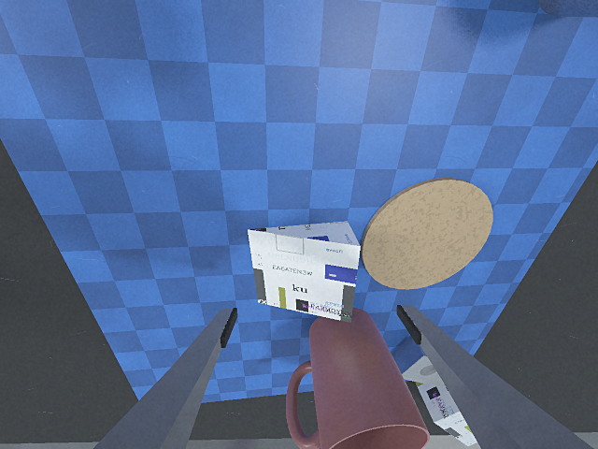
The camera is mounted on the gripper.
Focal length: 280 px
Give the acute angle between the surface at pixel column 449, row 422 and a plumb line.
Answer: 89°.
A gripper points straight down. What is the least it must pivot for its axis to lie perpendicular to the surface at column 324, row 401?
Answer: 88°.
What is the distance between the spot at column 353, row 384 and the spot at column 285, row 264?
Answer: 9.6 cm.
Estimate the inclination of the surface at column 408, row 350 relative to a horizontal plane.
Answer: 90°.
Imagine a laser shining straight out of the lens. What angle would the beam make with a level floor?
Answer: 57°.
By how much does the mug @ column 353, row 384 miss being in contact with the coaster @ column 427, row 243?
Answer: 3.5 cm.
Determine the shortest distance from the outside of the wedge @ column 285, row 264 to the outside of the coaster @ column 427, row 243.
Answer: 1.3 cm.
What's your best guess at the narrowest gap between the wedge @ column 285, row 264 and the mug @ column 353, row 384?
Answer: 1.5 cm.
